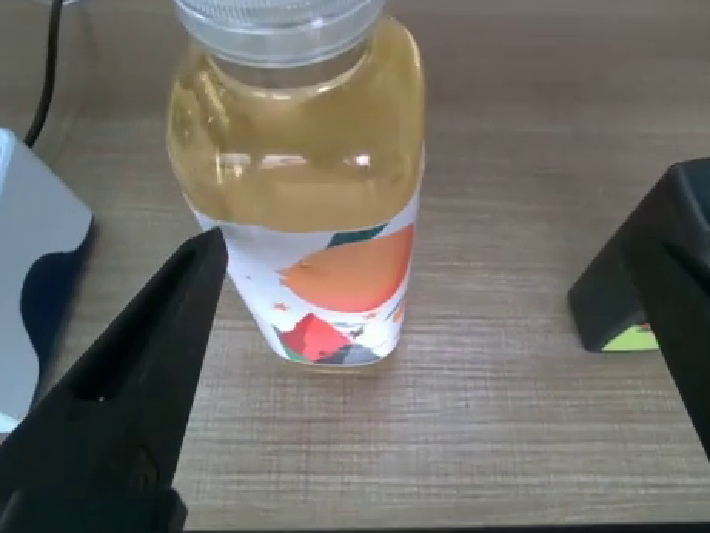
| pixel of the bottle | (x=302, y=193) |
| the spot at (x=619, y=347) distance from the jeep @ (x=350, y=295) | Not found. |
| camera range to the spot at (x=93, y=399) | 81 millimetres. |
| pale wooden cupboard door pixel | Not visible. |
